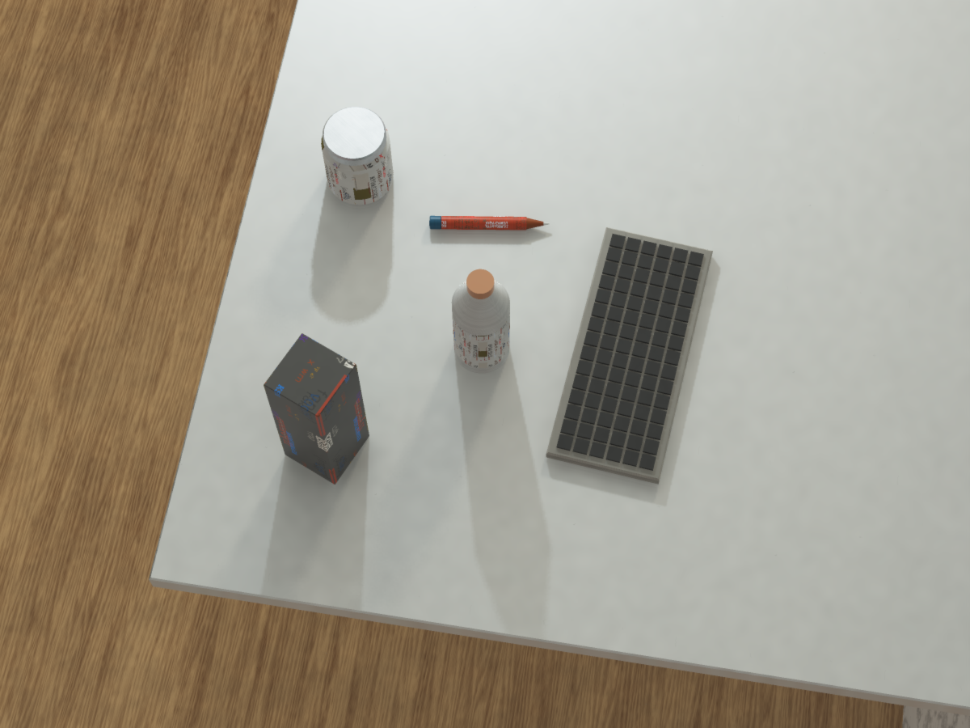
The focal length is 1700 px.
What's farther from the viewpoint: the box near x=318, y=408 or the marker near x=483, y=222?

the marker

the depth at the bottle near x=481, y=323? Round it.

1.8m

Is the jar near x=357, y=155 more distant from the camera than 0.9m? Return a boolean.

true

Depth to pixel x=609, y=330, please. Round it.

2.0m

